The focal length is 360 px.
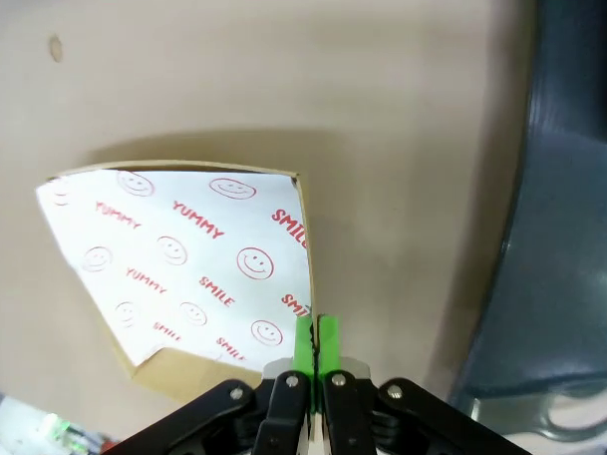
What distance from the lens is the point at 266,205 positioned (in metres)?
0.14

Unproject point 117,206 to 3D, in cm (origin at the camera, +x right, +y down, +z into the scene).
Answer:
(-8.3, -1.0, 14.8)

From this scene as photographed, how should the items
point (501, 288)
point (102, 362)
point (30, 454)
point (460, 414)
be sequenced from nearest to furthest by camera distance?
point (460, 414)
point (501, 288)
point (102, 362)
point (30, 454)

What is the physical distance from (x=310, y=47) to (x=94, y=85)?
4.36 inches

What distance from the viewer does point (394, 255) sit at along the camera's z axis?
0.589 ft

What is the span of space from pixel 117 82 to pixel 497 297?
228 mm

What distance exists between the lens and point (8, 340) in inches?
10.24

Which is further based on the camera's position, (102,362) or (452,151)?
(102,362)

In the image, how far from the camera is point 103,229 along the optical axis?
15.8 centimetres

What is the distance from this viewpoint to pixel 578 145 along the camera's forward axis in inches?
5.38

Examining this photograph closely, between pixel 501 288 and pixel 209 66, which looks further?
pixel 501 288

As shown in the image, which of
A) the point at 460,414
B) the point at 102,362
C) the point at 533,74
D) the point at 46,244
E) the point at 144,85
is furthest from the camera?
the point at 102,362

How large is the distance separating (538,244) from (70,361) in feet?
1.16

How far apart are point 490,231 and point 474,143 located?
0.156 feet

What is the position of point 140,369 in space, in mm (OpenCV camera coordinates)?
(-104, 89, 202)

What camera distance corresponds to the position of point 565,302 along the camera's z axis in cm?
17.5

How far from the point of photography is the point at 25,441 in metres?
0.41

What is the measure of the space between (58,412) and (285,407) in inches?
14.96

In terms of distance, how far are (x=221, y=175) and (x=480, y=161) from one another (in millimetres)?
116

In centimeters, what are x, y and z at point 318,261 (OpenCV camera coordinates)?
(0.8, 1.8, 18.5)

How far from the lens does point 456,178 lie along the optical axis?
6.25 inches

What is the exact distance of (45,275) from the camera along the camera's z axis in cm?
21.4

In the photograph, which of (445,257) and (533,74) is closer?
(533,74)
